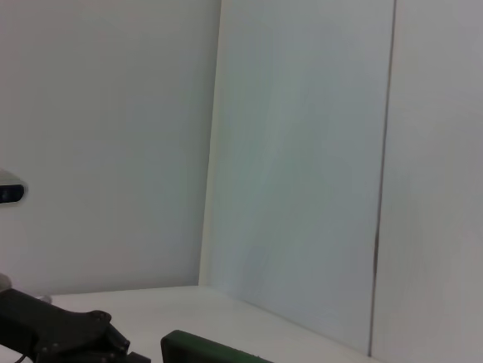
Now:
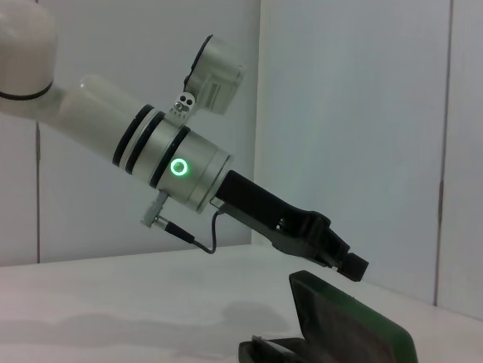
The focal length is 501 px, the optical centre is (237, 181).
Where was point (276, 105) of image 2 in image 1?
[228, 149]
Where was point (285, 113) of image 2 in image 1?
[235, 157]
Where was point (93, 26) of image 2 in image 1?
[46, 63]
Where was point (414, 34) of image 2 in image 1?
[355, 93]
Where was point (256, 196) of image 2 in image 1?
moved
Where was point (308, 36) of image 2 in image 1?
[259, 85]
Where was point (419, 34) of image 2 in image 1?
[359, 93]
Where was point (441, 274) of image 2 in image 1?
[375, 324]
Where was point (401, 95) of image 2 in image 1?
[342, 149]
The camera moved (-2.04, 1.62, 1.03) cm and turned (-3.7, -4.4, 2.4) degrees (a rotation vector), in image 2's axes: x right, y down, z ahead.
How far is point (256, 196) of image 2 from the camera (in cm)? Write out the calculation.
In image 1: it moved, so can't triangulate
Depth by eye ~ 39.0 cm
